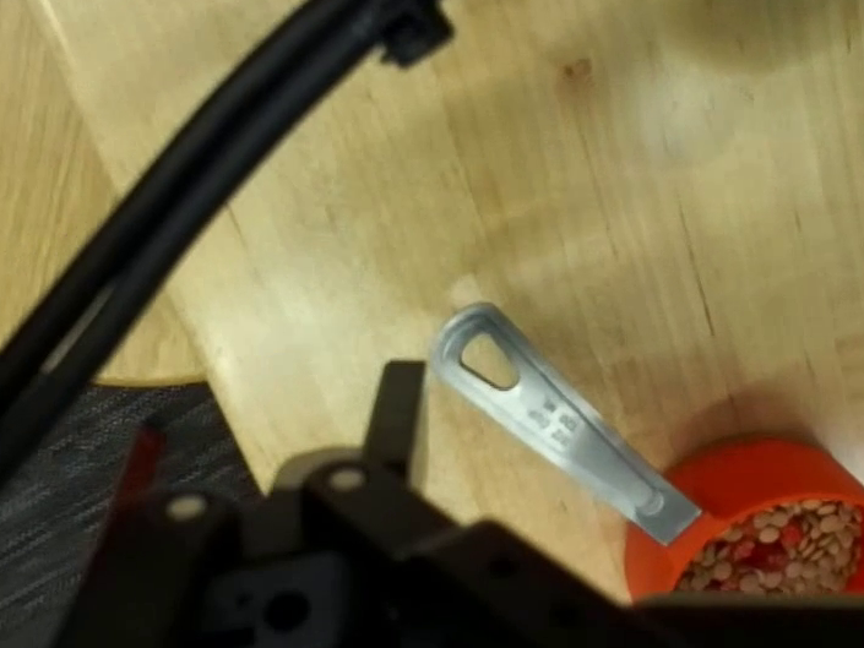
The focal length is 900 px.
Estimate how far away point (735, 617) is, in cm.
9.4
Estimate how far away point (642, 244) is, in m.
0.23
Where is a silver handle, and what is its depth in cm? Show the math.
Position in the image: (538, 408)
Endpoints: (447, 322), (668, 542)
Size in pixels = sqrt((668 - 447)^2 + (542 - 322)^2) = 312 px
Physical size ≈ 7.5 cm
Depth = focal length * physical size / size in pixels = 900 * 7.5 / 312 = 21.6 cm
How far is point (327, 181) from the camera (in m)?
0.22
